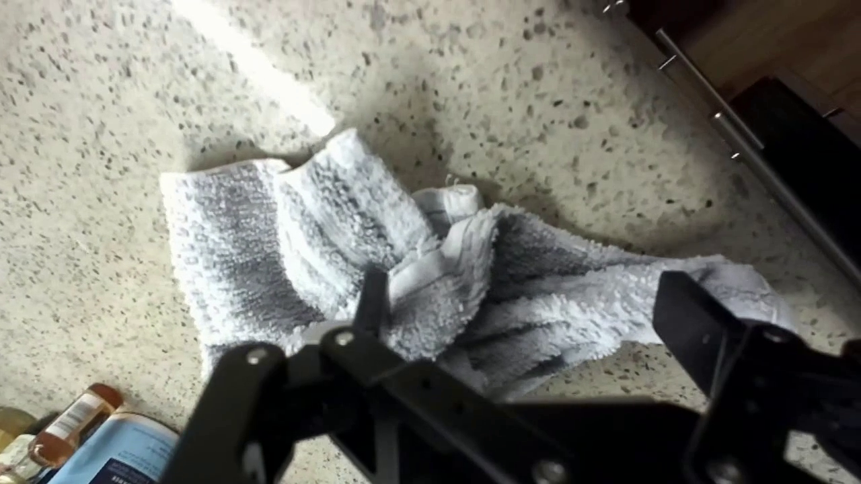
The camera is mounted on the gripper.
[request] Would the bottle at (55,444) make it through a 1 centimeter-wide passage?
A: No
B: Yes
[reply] A
